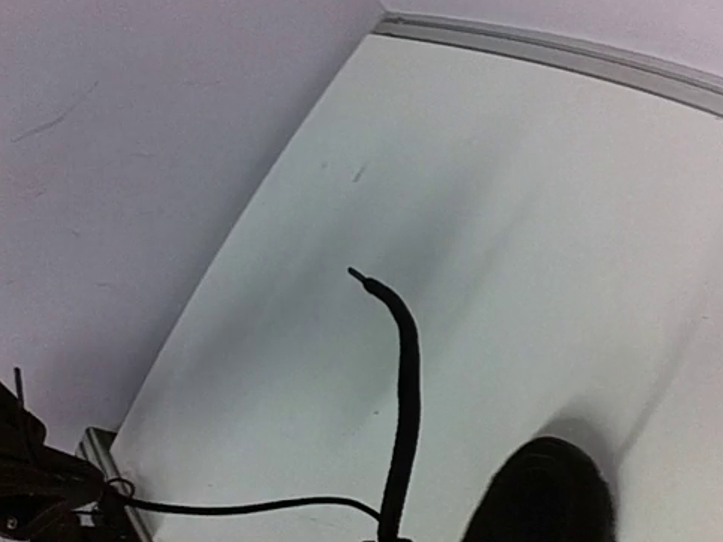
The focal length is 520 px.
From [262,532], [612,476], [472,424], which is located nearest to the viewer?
[612,476]

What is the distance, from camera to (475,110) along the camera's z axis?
0.50 metres

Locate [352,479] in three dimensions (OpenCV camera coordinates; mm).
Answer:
(-9, 182, 426)

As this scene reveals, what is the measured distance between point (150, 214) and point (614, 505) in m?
0.58

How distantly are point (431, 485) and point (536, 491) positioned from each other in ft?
0.40

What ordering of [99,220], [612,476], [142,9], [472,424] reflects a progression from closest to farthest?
[612,476] → [472,424] → [142,9] → [99,220]

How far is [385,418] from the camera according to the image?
430mm

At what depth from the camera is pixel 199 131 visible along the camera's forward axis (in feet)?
1.98

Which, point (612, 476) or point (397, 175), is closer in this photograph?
point (612, 476)

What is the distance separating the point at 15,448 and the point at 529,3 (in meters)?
0.56

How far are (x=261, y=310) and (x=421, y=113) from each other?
0.920 feet

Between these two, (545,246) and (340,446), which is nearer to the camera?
(545,246)

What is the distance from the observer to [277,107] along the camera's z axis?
0.66 meters

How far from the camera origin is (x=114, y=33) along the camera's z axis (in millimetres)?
490

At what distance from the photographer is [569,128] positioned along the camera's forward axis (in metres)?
0.43

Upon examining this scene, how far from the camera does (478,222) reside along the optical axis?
448 mm

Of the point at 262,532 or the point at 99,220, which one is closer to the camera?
the point at 262,532

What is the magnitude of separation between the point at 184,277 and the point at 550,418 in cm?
50.9

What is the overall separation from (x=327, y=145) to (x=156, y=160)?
0.21m

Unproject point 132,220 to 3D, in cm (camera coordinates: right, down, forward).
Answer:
(-28.3, -6.4, 59.4)

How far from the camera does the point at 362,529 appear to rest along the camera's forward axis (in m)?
0.40

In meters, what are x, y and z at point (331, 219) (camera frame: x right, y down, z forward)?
(-0.033, -0.056, 0.560)

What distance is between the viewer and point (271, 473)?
480 millimetres
